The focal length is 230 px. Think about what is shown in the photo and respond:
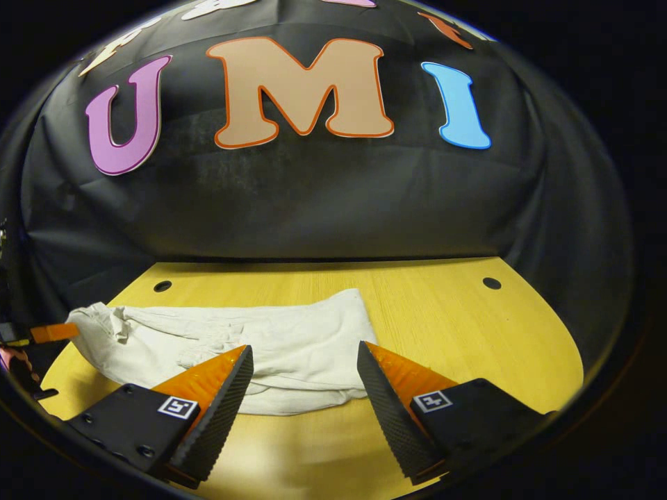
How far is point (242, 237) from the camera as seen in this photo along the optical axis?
1.473ft

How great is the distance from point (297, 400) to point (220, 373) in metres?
0.18

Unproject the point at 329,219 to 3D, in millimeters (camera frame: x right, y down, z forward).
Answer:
(-7, -70, 455)

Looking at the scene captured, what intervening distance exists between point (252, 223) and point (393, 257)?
0.35m

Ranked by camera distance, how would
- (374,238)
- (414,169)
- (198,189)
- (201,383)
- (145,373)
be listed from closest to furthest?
1. (201,383)
2. (145,373)
3. (198,189)
4. (414,169)
5. (374,238)

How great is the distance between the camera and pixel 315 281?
49.3cm

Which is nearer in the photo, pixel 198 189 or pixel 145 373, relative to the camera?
pixel 145 373

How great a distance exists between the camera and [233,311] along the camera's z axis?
14.13 inches

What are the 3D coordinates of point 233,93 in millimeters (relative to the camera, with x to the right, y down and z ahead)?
(-155, -311, 262)

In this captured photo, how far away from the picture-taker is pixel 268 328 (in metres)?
0.33

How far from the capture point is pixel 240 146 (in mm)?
329

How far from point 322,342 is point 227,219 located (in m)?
0.33

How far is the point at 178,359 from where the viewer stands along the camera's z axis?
24.0 cm

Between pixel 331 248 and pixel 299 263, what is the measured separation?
0.11m

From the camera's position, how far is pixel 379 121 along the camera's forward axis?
1.173ft

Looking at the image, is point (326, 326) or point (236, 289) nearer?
point (326, 326)

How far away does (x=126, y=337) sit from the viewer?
24.6 cm
